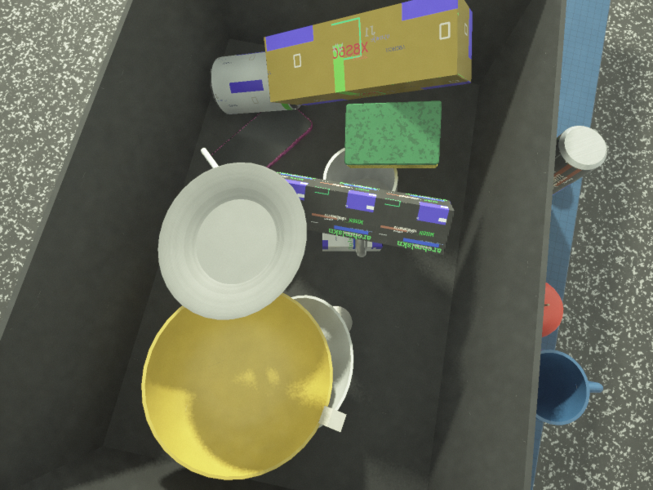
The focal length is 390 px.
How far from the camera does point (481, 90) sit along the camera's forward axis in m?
0.579

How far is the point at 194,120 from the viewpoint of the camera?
1.787ft

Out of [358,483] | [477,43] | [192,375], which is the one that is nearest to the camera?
[192,375]

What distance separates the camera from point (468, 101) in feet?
1.927

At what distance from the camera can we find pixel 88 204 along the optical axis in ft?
1.177

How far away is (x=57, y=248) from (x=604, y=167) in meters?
1.491

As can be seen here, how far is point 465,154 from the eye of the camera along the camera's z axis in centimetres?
56.7

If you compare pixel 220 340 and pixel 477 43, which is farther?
pixel 477 43

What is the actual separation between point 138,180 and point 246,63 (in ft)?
0.667

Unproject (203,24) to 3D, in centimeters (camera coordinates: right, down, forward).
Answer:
(-16.1, -28.9, 51.3)

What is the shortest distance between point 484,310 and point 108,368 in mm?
422

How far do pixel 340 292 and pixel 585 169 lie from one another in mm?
314

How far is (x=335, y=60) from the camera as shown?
1.284 ft

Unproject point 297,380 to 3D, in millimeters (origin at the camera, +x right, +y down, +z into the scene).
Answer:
(-33, 157, 452)

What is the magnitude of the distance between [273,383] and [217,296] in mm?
162

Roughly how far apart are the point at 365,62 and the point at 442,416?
400mm

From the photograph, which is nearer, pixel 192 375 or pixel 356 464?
pixel 192 375

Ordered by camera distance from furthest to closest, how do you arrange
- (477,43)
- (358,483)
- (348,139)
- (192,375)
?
(477,43), (358,483), (192,375), (348,139)

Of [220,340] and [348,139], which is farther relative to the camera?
[220,340]

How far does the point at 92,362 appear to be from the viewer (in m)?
0.416

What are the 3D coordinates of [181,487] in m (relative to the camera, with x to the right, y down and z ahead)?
(-0.151, 0.252, 0.408)

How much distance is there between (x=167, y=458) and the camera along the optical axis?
0.470m

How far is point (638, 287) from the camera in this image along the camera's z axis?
118.1 centimetres
